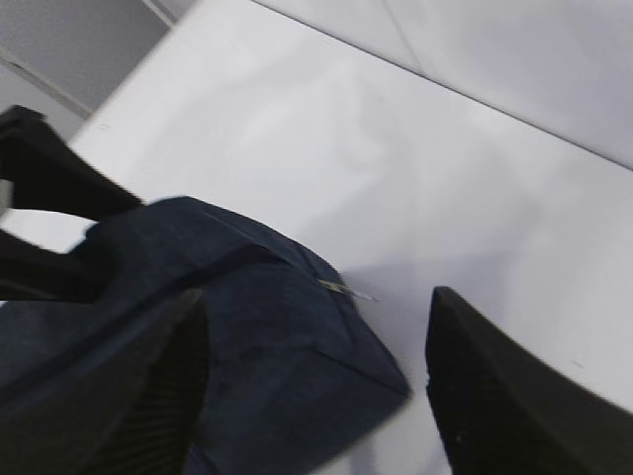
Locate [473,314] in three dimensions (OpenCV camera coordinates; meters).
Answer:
(0.032, 0.020, 0.102)

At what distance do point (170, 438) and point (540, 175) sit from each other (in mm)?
315

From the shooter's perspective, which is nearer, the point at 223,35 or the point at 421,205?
the point at 421,205

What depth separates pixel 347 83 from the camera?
19.17 inches

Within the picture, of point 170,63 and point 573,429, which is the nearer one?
point 573,429

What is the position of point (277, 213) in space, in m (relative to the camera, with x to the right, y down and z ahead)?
(-0.039, -0.006, 0.460)

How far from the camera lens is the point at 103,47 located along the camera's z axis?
3.237 feet

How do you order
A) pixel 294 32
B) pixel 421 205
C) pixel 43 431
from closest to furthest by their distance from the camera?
1. pixel 43 431
2. pixel 421 205
3. pixel 294 32

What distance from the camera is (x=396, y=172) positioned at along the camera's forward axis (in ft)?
1.33

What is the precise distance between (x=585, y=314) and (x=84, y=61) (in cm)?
100.1

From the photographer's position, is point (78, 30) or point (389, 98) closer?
point (389, 98)

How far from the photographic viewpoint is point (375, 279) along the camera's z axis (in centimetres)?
37.2

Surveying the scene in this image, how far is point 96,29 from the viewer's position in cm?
96.4

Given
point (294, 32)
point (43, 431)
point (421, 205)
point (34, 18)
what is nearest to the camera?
point (43, 431)

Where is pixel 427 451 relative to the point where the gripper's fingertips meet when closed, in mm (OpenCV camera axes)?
(68, 117, 180)

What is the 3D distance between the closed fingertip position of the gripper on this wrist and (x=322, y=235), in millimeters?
298

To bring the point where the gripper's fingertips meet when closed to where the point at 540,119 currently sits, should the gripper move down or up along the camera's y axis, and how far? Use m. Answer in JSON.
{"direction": "up", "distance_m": 0.096}

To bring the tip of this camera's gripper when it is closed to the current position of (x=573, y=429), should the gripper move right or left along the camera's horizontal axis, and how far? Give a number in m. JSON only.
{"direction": "right", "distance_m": 0.035}

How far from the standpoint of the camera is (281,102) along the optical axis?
533mm

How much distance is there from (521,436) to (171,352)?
61mm

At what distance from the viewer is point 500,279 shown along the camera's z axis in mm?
322

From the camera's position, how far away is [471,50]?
0.33 m

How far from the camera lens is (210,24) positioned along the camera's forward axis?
2.309ft

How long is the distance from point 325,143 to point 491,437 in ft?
1.32

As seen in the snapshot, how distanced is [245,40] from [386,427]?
1.645ft

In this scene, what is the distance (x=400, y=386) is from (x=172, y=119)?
47.8 cm

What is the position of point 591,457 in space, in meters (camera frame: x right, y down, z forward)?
(0.032, 0.028, 0.058)
